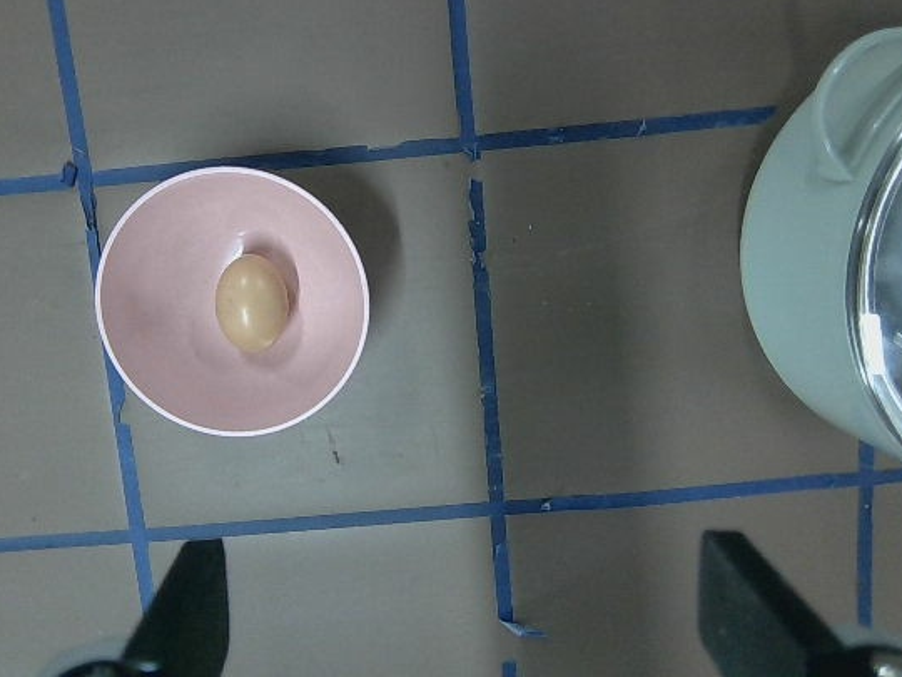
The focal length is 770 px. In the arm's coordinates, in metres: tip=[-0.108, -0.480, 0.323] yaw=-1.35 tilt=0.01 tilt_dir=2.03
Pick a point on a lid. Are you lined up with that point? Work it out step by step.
Lid: pixel (899, 293)
Going straight down, the gripper lands at: (427, 308)
Gap right in the image ≈ 0.268 m
Gap up in the image ≈ 0.010 m
Image right, in the arm's axes = (cos(yaw), sin(yaw)) = (cos(-1.35), sin(-1.35)) = (0.219, -0.976)
Image up, in the arm's axes = (-sin(yaw), cos(yaw)) = (0.976, 0.219)
Move = gap right × image right + gap up × image up = 0.268 × (0.219, -0.976) + 0.010 × (0.976, 0.219) = (0.068, -0.259) m
New position = tip + move = (-0.108, -0.480) + (0.068, -0.259) = (-0.040, -0.739) m
Length of the move = √(0.068² + (-0.259)²) = 0.268 m
Lined up (within 0.02 m)? 0.268 ≥ 0.02, so no
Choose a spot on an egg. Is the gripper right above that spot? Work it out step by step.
Egg: pixel (253, 293)
Going straight down, the gripper lands at: (427, 308)
Gap right in the image ≈ -0.102 m
Gap up in the image ≈ 0.018 m
Image right, in the arm's axes = (cos(yaw), sin(yaw)) = (cos(-1.35), sin(-1.35)) = (0.219, -0.976)
Image up, in the arm's axes = (-sin(yaw), cos(yaw)) = (0.976, 0.219)
Move = gap right × image right + gap up × image up = -0.102 × (0.219, -0.976) + 0.018 × (0.976, 0.219) = (-0.005, 0.103) m
New position = tip + move = (-0.108, -0.480) + (-0.005, 0.103) = (-0.113, -0.377) m
Length of the move = √((-0.005)² + 0.103²) = 0.103 m
Lined up (within 0.02 m)? 0.103 ≥ 0.02, so no
